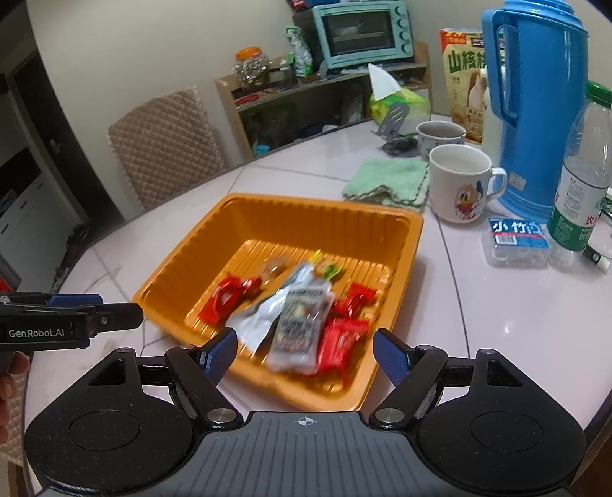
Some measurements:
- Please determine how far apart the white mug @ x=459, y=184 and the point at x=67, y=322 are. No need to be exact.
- Roughly 382 millimeters.
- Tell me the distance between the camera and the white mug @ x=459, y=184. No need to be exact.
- 291 millimeters.
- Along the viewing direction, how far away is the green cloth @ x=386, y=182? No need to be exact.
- About 394 millimeters from the camera.
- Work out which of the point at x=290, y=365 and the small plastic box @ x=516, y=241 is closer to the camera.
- It's the point at x=290, y=365.
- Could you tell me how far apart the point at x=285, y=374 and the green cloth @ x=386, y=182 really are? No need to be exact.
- Just about 300 millimeters.
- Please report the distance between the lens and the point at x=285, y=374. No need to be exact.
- Depth: 237 millimeters.
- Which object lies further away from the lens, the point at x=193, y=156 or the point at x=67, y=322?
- The farther one is the point at x=193, y=156.
